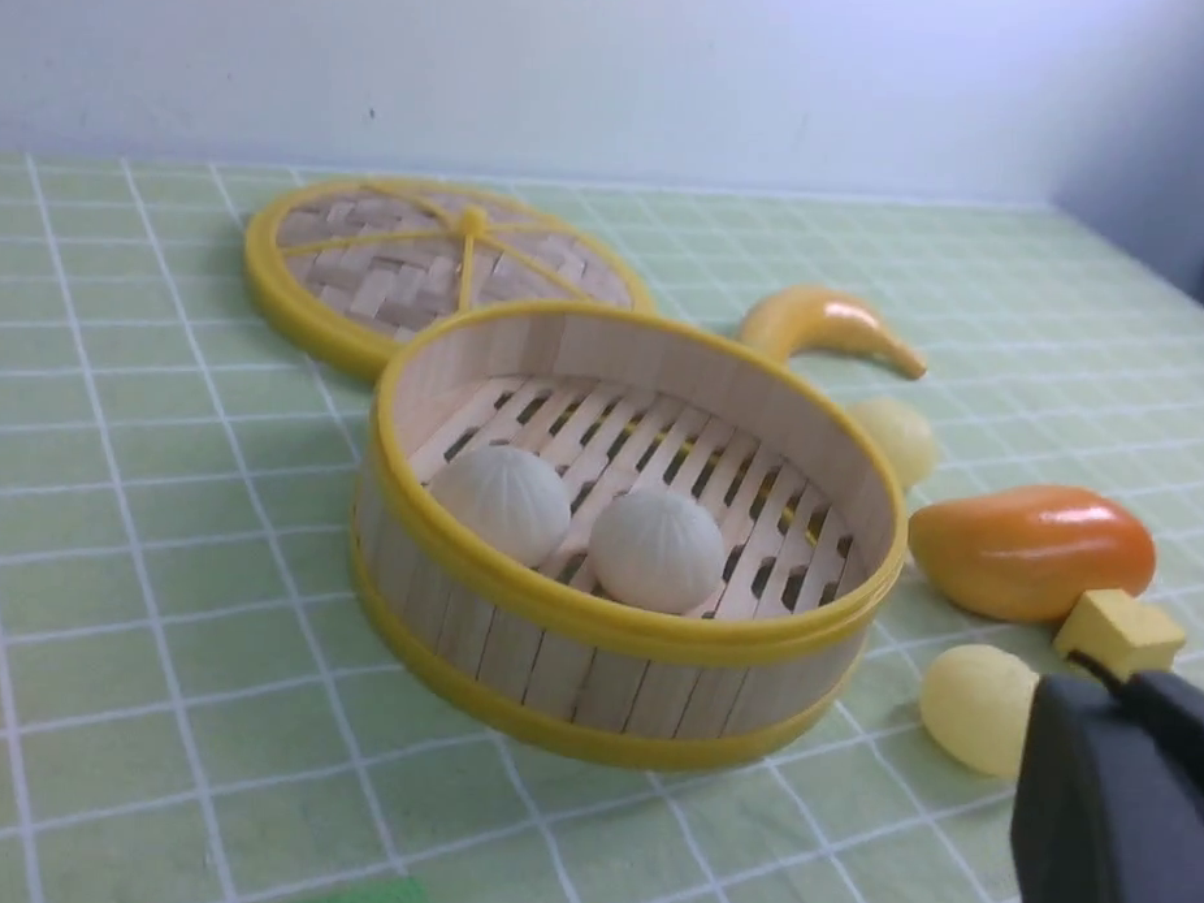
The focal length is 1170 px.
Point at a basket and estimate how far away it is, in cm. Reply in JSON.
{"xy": [646, 404], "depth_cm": 55.3}
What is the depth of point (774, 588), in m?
0.459
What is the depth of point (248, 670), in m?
0.398
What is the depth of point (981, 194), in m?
1.080
